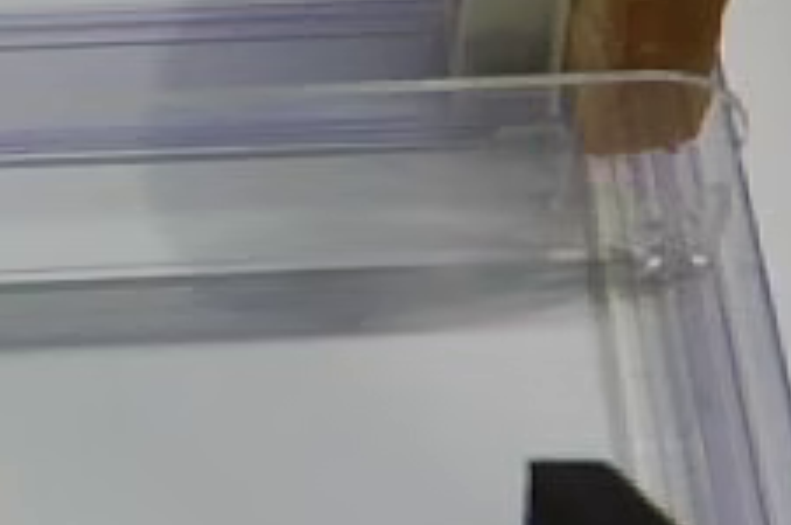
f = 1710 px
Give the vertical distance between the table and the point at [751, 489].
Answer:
~0.0 in
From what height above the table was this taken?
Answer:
~11.0 in
